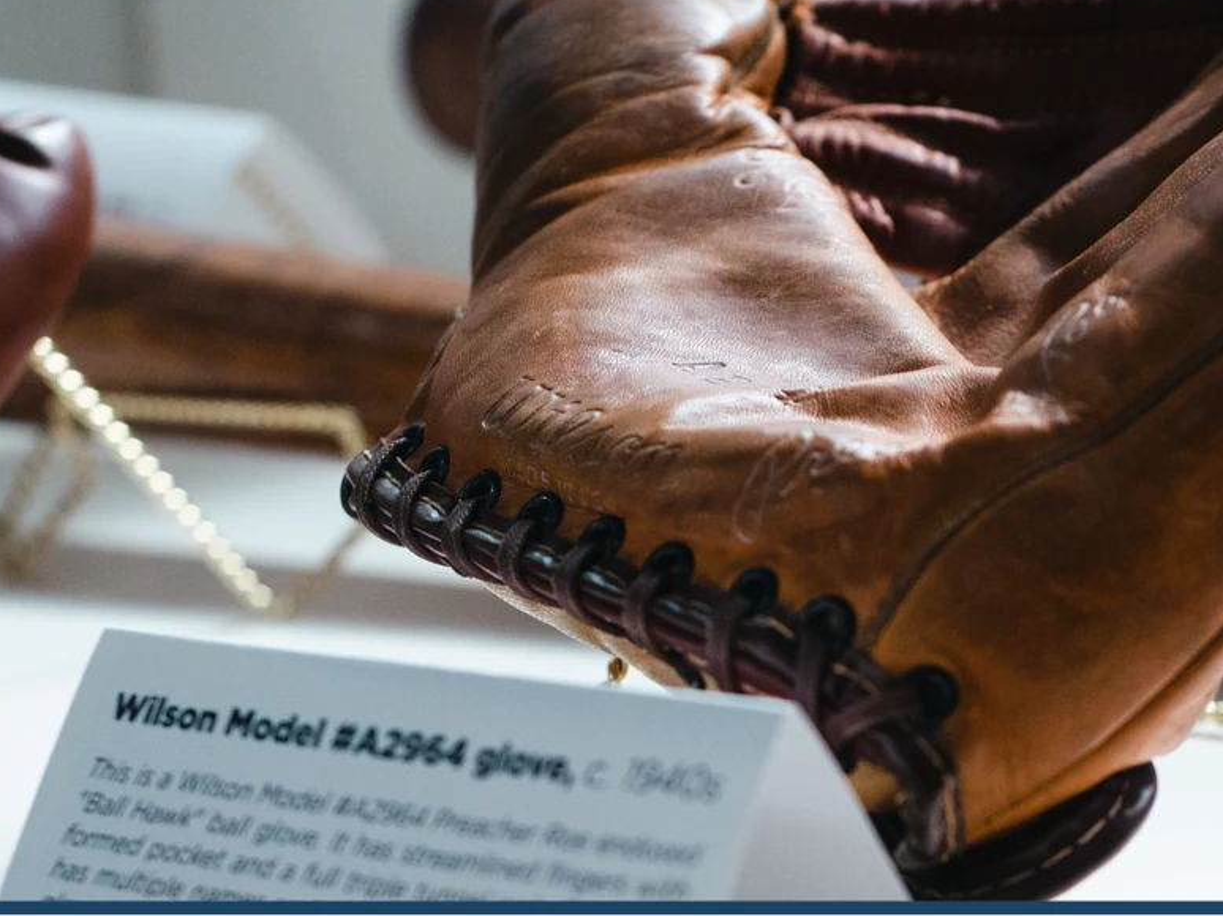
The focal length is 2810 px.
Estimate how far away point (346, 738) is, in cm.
53.2
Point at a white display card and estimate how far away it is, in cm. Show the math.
Pixel: (424, 788)
Edge pixels: (45, 773), (863, 817)
Span in pixels = √((863 − 45)² + (817 − 773)²) = 819 px
True span ≈ 15.2 cm
Depth = focal length × true span / span in pixels = 2810 × 15.2 / 819 = 52.2 cm
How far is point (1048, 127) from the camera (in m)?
0.725
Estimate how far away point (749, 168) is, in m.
0.676
